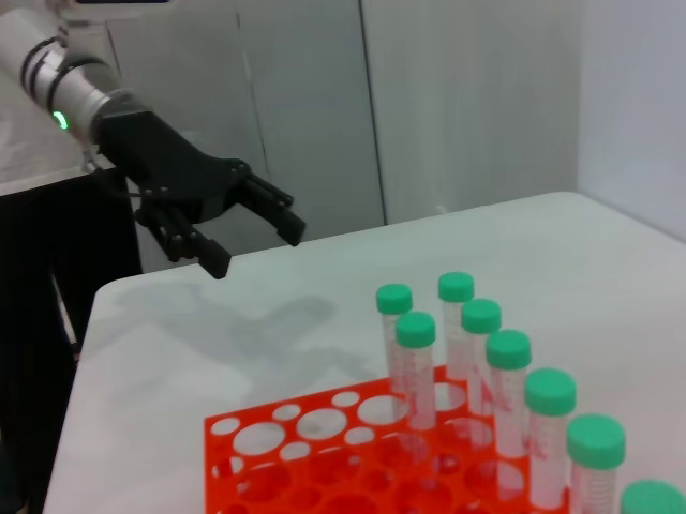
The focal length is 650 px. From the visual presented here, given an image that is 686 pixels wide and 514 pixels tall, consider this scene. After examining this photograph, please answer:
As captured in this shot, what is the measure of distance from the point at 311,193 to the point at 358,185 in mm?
140

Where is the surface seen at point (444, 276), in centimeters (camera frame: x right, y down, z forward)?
(5.5, 1.0, 38.1)

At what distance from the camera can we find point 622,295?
58.7 centimetres

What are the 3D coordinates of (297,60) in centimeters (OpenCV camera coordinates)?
(-13.7, -51.7, 169.4)

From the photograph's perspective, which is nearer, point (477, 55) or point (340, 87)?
point (477, 55)

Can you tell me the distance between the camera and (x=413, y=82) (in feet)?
4.955

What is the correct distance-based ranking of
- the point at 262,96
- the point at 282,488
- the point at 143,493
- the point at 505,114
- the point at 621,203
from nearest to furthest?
the point at 282,488 → the point at 143,493 → the point at 621,203 → the point at 505,114 → the point at 262,96

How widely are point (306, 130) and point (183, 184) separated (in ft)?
4.451

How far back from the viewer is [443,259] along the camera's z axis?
0.699m

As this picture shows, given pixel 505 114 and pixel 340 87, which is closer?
pixel 505 114

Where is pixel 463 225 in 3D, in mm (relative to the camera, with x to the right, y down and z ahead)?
(137, -41, 783)

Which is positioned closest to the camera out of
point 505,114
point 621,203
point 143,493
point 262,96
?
point 143,493

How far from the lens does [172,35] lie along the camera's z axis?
63.44 inches

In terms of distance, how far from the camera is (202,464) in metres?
0.440

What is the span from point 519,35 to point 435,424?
90.4 centimetres

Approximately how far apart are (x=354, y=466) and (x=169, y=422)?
198 mm

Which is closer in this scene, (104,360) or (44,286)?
(104,360)

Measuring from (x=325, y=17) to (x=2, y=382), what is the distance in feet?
3.676

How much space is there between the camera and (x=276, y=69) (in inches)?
66.64

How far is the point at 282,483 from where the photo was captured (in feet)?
1.105

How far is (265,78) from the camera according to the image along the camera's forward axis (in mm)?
1698

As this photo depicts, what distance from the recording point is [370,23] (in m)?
1.635

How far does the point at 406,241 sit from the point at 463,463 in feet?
1.451
